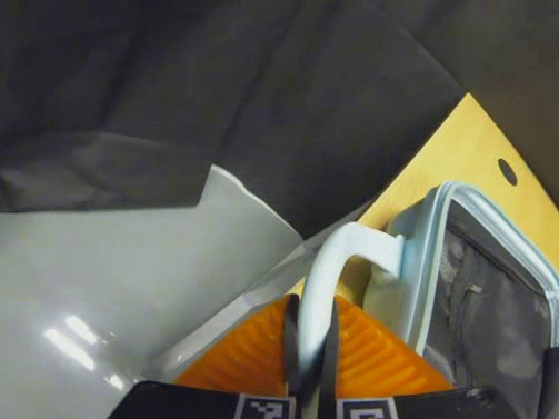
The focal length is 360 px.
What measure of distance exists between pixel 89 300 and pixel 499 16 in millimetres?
1022

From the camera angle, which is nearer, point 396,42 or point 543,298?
point 543,298

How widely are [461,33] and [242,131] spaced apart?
572 mm

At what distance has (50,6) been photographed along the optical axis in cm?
28.9

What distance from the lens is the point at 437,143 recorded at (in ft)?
1.250

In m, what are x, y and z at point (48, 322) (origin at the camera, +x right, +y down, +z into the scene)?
(-0.492, 0.292, 0.605)

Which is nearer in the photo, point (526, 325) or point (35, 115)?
point (526, 325)

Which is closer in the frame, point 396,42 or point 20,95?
point 20,95

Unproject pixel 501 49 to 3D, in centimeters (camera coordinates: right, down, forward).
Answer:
(38.7, -30.8, 47.2)

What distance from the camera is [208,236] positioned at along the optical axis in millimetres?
904

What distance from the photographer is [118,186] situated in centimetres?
73.5

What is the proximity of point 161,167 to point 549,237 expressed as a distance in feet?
2.589

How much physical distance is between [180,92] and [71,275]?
1.640 feet

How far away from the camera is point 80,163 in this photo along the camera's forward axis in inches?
25.05

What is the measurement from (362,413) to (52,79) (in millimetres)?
561

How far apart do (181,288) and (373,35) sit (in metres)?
0.752

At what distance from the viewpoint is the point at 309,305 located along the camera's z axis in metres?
0.126

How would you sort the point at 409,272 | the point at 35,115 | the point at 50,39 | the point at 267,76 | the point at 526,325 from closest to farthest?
the point at 409,272, the point at 526,325, the point at 50,39, the point at 35,115, the point at 267,76

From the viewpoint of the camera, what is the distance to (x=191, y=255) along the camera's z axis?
0.862 meters

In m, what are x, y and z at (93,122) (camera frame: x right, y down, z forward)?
(-0.347, -0.165, 0.575)

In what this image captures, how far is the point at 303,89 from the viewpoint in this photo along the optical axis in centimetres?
72.1

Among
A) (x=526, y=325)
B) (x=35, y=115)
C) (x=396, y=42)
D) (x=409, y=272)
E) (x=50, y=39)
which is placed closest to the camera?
(x=409, y=272)

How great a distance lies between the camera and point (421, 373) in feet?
0.285
